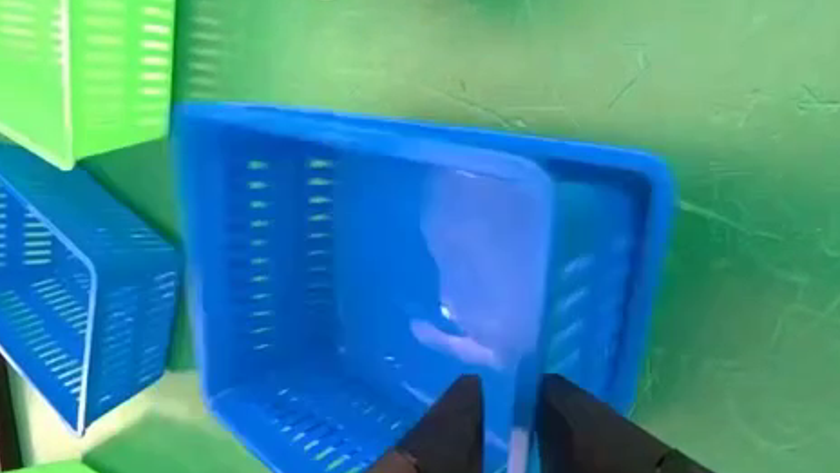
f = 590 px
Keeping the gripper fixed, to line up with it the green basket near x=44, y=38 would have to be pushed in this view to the right.
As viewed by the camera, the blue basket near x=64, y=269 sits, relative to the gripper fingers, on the left.
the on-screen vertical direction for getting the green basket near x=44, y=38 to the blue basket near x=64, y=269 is down
